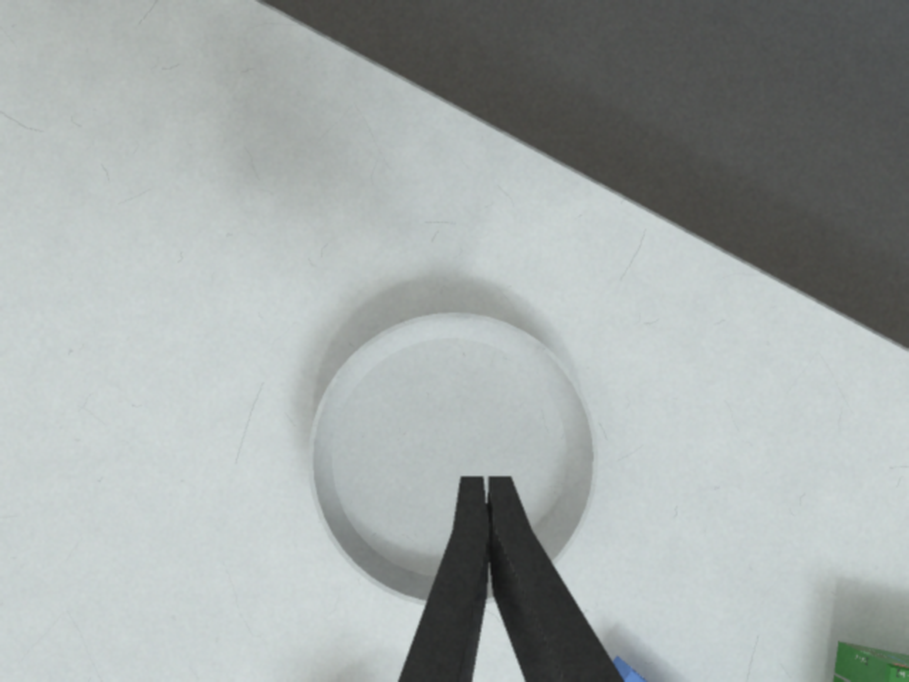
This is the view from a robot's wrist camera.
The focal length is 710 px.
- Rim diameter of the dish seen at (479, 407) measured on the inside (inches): 3 inches
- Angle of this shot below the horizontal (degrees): 80°
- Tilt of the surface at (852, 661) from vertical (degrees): 0°
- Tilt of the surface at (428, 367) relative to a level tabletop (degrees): 0°
